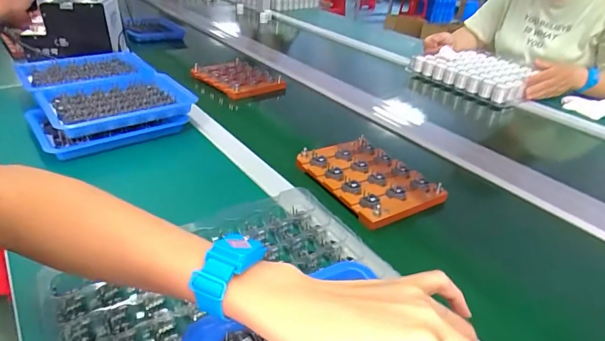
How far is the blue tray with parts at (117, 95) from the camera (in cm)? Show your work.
Edge pixels: (15, 64), (197, 101)
Physical size ≈ 33.9 cm
Size in pixels = sqrt((197 - 15)^2 + (101 - 64)^2) = 186 px
Focal length ≈ 400 px
Depth = focal length * physical size / size in pixels = 400 * 33.9 / 186 = 72.9 cm
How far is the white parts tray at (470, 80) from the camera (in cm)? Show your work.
Edge pixels: (412, 56), (523, 99)
Physical size ≈ 32.1 cm
Size in pixels = sqrt((523 - 412)^2 + (99 - 56)^2) = 119 px
Depth = focal length * physical size / size in pixels = 400 * 32.1 / 119 = 107.9 cm
